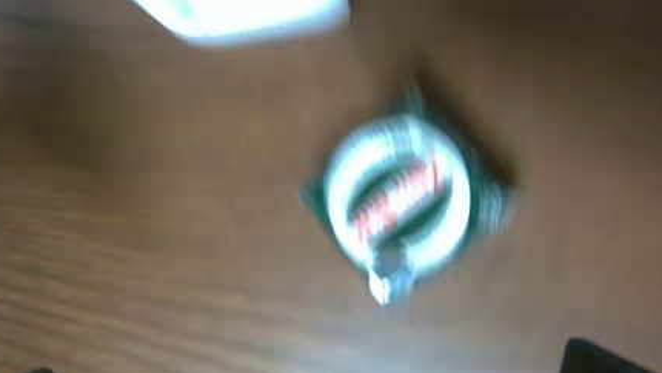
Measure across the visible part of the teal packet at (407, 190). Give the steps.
Real size ≈ 6.9 cm
Endpoints: (339, 242), (481, 136)
Size in pixels = sqrt((481 - 339)^2 + (242 - 136)^2) = 177 px
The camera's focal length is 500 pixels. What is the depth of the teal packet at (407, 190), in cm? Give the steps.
Depth = focal length * real size / size in pixels = 500 * 6.9 / 177 = 19.5 cm
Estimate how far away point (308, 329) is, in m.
0.226
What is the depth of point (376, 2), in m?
0.203
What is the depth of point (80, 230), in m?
0.275
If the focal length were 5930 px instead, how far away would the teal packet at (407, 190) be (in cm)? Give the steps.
Depth = focal length * real size / size in pixels = 5930 * 6.9 / 177 = 231.2 cm
